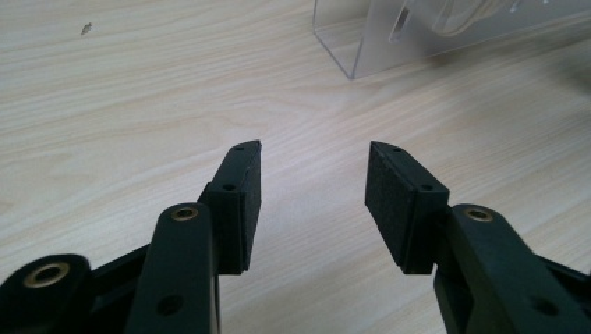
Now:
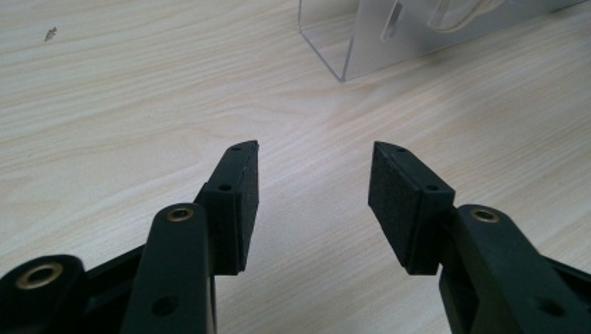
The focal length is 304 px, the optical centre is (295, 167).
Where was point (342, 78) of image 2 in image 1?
[351, 76]
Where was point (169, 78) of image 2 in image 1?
[193, 71]
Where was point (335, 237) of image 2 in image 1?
[342, 216]
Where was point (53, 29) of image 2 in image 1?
[89, 25]
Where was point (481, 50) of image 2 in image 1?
[483, 55]
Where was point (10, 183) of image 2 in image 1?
[53, 158]
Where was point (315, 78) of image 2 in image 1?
[327, 75]
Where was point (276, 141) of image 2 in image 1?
[290, 130]
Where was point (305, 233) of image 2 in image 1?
[315, 211]
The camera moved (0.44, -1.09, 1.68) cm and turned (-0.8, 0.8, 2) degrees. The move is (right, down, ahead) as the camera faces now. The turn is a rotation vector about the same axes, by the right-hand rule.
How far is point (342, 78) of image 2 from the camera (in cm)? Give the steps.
Match in image 1: (351, 76)
Lens distortion: small
With the camera's turn undone = (351, 76) rotated by (0.8, -0.8, -2) degrees = (344, 70)
Parallax in y = 70 - 78 = -8 px, too small to triangulate
Estimated depth ≈ 20.9 cm
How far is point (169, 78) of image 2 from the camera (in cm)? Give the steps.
Match in image 1: (193, 71)
Lens distortion: small
With the camera's turn undone = (193, 71) rotated by (0.8, -0.8, -2) degrees = (184, 70)
Parallax in x = 184 - 169 = 15 px
Pixels from centre = 184 - 295 = -111 px
Depth = (focal length · move right - pixels from centre · move ahead) / parallax = (304 · 0.44 - (-111) · 1.68) / 15 = (133.76 - (-186.48)) / 15 = 320.24 / 15 = 21.3 cm
